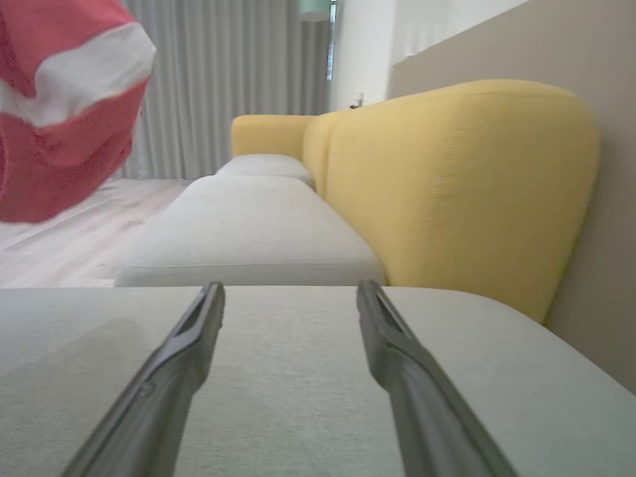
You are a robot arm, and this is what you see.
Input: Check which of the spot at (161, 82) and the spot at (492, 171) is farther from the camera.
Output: the spot at (161, 82)
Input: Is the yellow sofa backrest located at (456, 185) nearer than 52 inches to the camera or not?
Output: yes
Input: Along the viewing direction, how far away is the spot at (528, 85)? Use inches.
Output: about 23.6 inches
